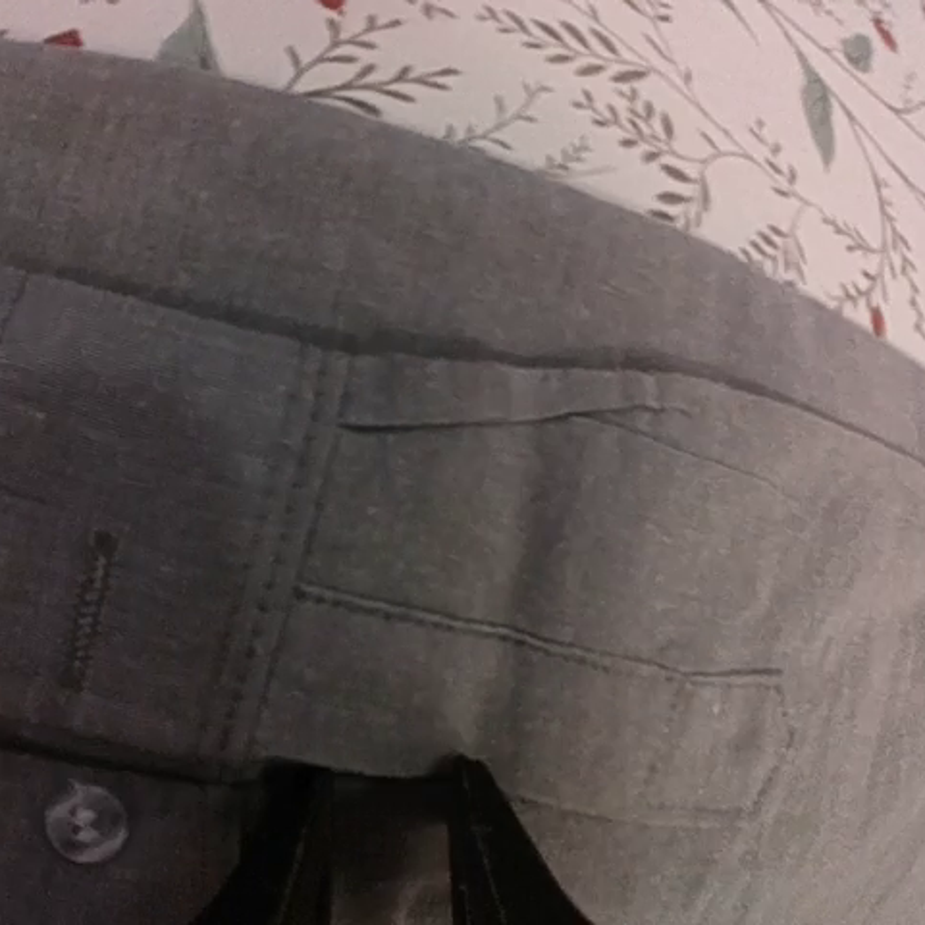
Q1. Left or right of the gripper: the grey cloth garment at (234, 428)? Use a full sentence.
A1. From the hand's current position, the grey cloth garment is to the left.

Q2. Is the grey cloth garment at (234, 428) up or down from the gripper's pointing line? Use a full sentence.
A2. For pointing at the grey cloth garment at (234, 428), the required vertical shift in the tool frame is up.

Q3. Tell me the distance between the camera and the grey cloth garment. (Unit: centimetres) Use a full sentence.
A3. The depth of the grey cloth garment is 8.9 cm.

